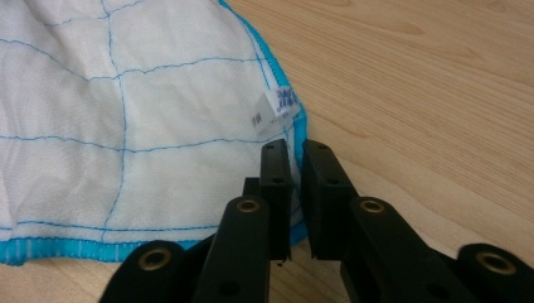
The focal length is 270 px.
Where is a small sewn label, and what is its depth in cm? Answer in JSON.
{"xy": [277, 109], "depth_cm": 10.7}
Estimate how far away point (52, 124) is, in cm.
10.2
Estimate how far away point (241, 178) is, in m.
0.104
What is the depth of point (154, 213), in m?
0.095
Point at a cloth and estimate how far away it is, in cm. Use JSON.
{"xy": [136, 78], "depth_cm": 13.0}
